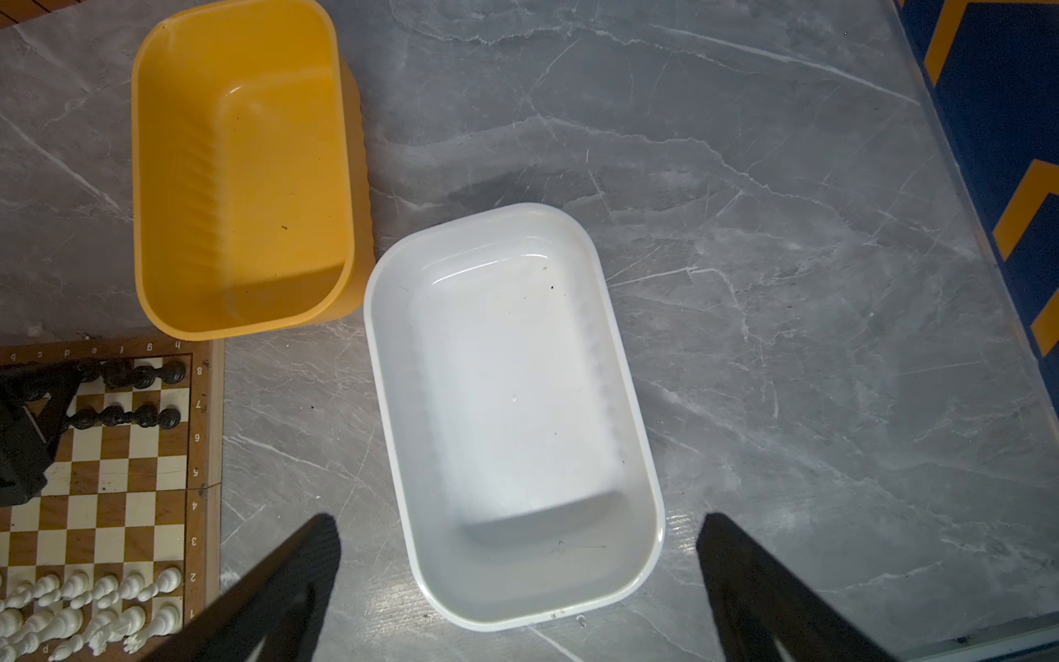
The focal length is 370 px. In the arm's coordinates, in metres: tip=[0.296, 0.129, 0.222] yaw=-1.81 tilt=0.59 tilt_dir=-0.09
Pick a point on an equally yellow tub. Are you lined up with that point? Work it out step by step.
Equally yellow tub: pixel (255, 251)
Where the gripper would land: (537, 417)
Offset right in the picture ~ -0.250 m
Offset up in the picture ~ 0.134 m
Picture right, in the arm's axes = (cos(yaw), sin(yaw)) = (cos(-1.81), sin(-1.81)) = (-0.237, -0.972)
Picture up, in the arm's axes = (-sin(yaw), cos(yaw)) = (0.972, -0.237)
Move = offset right * picture right + offset up * picture up = -0.250 * (-0.237, -0.972) + 0.134 * (0.972, -0.237) = (0.189, 0.211) m
Goal = tip + move = (0.296, 0.129) + (0.189, 0.211) = (0.485, 0.340) m
Distance to move = sqrt(0.189**2 + 0.211**2) = 0.283 m
Lined up (within 0.02 m)? 0.283 >= 0.02, so no
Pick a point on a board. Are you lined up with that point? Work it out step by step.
Board: pixel (123, 513)
Where the gripper would land: (537, 417)
Offset right in the picture ~ -0.336 m
Offset up in the picture ~ -0.074 m
Picture right, in the arm's axes = (cos(yaw), sin(yaw)) = (cos(-1.81), sin(-1.81)) = (-0.237, -0.972)
Picture up, in the arm's axes = (-sin(yaw), cos(yaw)) = (0.972, -0.237)
Move = offset right * picture right + offset up * picture up = -0.336 * (-0.237, -0.972) + (-0.074) * (0.972, -0.237) = (0.008, 0.344) m
Goal = tip + move = (0.296, 0.129) + (0.008, 0.344) = (0.304, 0.473) m
Distance to move = sqrt(0.008**2 + 0.344**2) = 0.344 m
Lined up (within 0.02 m)? 0.344 >= 0.02, so no
